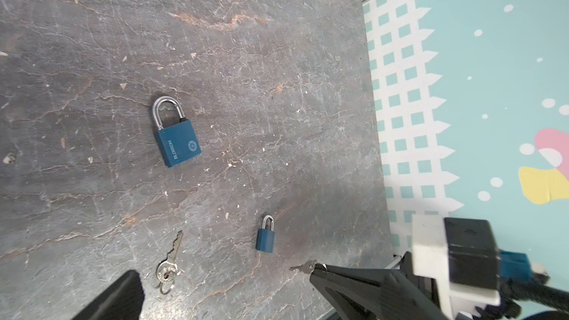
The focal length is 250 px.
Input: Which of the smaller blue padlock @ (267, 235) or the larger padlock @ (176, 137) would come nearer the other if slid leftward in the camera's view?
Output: The smaller blue padlock.
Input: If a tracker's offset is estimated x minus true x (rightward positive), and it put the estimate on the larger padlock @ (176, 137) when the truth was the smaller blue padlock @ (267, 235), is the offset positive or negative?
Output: Negative.
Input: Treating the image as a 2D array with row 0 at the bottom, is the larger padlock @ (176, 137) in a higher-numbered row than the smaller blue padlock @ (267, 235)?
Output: Yes.
